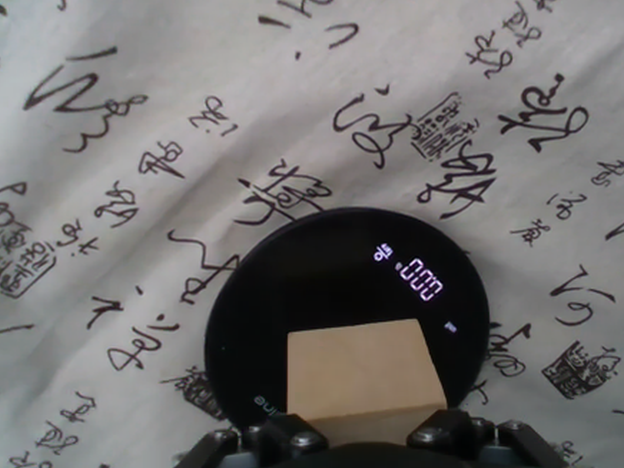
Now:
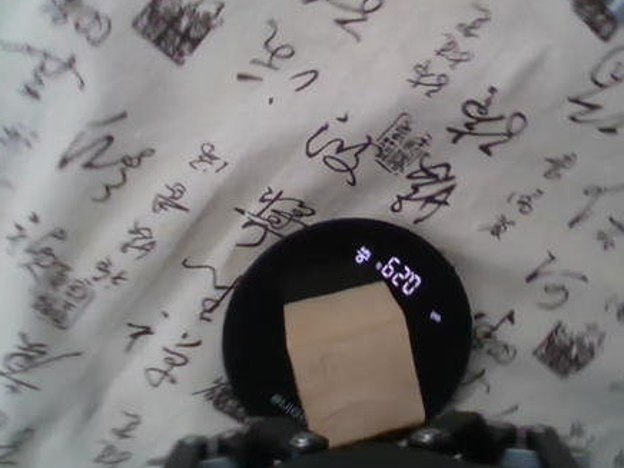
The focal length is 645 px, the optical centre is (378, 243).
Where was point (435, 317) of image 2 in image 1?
[451, 327]
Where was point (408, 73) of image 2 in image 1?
[467, 45]
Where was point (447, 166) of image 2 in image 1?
[489, 158]
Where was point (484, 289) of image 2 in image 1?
[504, 299]
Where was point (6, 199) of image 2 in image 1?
out of view
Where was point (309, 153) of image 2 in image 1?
[337, 127]
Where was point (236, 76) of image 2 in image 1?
[258, 18]
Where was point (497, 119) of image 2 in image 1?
[557, 112]
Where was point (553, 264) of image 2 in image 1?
[583, 279]
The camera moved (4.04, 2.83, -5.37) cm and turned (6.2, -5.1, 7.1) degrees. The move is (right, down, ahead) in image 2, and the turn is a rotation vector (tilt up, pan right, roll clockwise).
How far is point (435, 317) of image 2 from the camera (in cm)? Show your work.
Same point in image 1: (451, 327)
Lens distortion: small
With the camera's turn undone = (451, 327) rotated by (-6.2, 5.1, -7.1) degrees = (527, 387)
Disparity in x = 527 − 435 = 92 px
Pixels from centre = 527 − 378 = 149 px
Depth = (focal length × move right − pixels from centre × move ahead) / disparity = (645 × 4.04 − 149 × (-5.37)) / 92 = (2605.8 − (-800.13)) / 92 = 3405.93 / 92 = 37.0 cm
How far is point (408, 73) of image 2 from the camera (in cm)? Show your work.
Same point in image 1: (467, 45)
Lens distortion: small
With the camera's turn undone = (467, 45) rotated by (-6.2, 5.1, -7.1) degrees = (502, 104)
Disparity in x = 502 − 408 = 94 px
Pixels from centre = 502 − 378 = 124 px
Depth = (focal length × move right − pixels from centre × move ahead) / disparity = (645 × 4.04 − 124 × (-5.37)) / 94 = (2605.8 − (-665.88)) / 94 = 3271.68 / 94 = 34.8 cm
